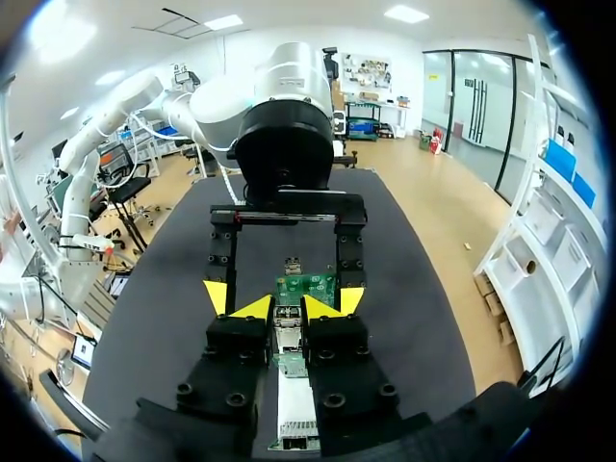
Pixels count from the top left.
- 3D distance between the spot at pixel 185,377 and the spot at pixel 281,391: 0.15 m
- depth at the spot at pixel 448,128: 2.91 m
- the spot at pixel 281,391 depth from viewpoint: 0.20 m
- distance from the spot at pixel 210,171 to the spot at pixel 448,128: 4.39 m
- the spot at pixel 185,377 camera depth: 0.21 m
- the spot at pixel 460,217 distance from the spot at pixel 393,345: 2.03 m
- the spot at pixel 393,345 depth: 0.24 m
- closest to lens, the spot at pixel 210,171 or the spot at pixel 375,61: The spot at pixel 210,171
